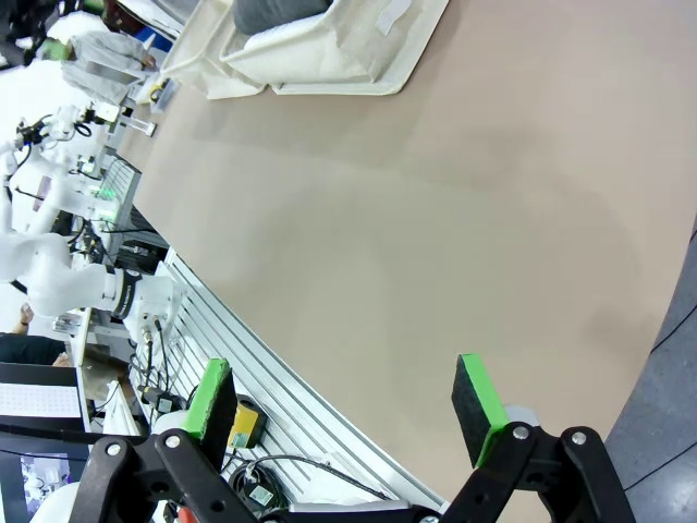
Query: Say the depth of the surface at (481,400). Report lengths in inches. Use a full sentence.
Result: The camera sees the surface at (481,400) at a depth of 4.4 inches.
Query: Estimate the distance from the camera to the surface at (582,34). Report lengths in inches. Use a full sentence.
Result: The range from the camera to the surface at (582,34) is 10.8 inches.
Query: Depth ordering question: the surface at (297,425) in front of the surface at (537,399) relative to the camera? Return a boolean.
Result: False
Query: Report the point-to-point distance between the surface at (368,446) and the surface at (582,34). Report lengths in inches. Use a full sentence.
Result: The surface at (582,34) lies at a distance from the surface at (368,446) of about 21.5 inches.
Query: The surface at (478,424) is less than 6 inches from camera, true? Return a boolean.
Result: True
Query: i need the depth for the surface at (597,125)
Report lengths in inches. Use a full sentence.
Result: The surface at (597,125) has a depth from the camera of 10.2 inches.
Query: Could you estimate how far the surface at (368,446) is from the camera (inches)? Use a full sentence.
Result: The distance between the lens and the surface at (368,446) is 19.9 inches.
Query: Using depth, how far is the surface at (297,425) from the surface at (597,125) (inches)? Use a full sentence.
Result: The Euclidean distance from the surface at (297,425) to the surface at (597,125) measures 22.6 inches.
